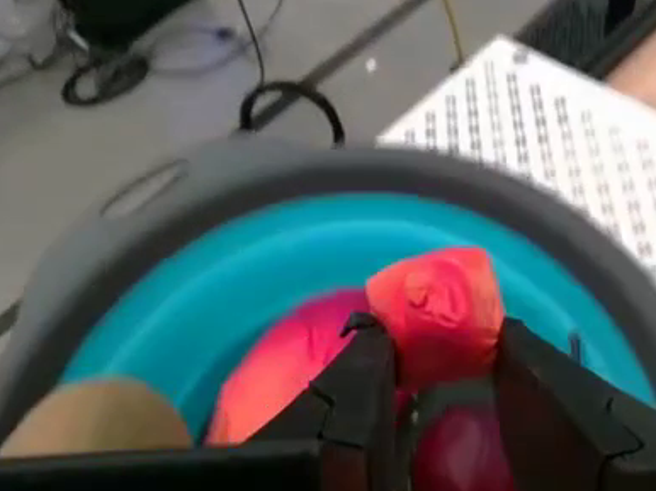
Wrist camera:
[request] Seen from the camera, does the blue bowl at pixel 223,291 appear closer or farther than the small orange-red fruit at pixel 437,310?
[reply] farther
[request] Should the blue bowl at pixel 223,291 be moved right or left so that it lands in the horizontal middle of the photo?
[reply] right
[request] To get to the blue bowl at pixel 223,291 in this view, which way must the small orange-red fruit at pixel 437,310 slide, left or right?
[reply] left
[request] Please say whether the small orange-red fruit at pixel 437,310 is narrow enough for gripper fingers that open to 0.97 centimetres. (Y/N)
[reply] N.
